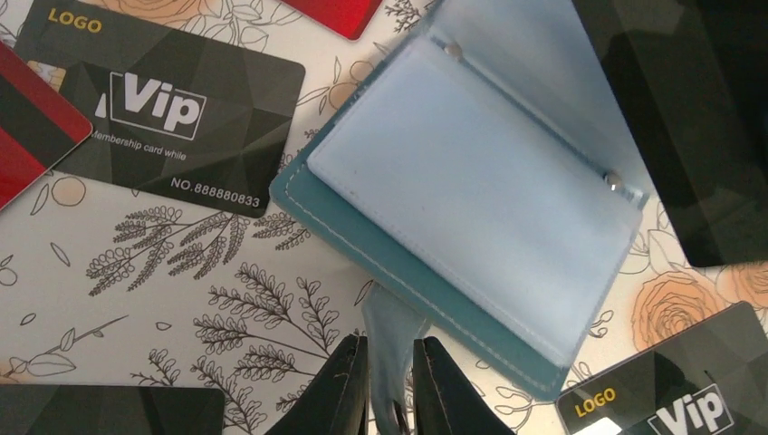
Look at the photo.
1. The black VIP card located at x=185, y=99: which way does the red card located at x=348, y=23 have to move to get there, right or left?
left
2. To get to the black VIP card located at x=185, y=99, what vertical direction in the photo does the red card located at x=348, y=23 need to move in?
down
